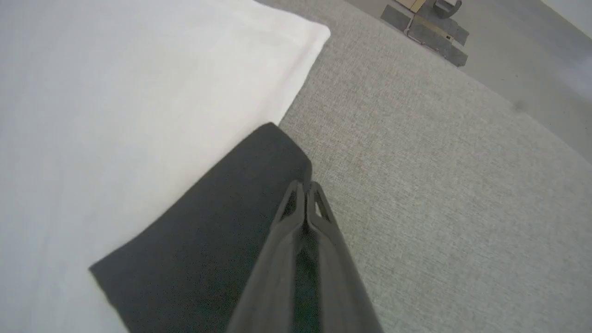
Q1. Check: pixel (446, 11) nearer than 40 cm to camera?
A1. Nope.

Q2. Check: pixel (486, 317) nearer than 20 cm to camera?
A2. Yep.

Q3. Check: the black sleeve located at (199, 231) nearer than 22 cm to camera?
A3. Yep.

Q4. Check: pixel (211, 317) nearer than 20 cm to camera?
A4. Yep.

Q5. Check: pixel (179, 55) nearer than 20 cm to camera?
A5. Yep.

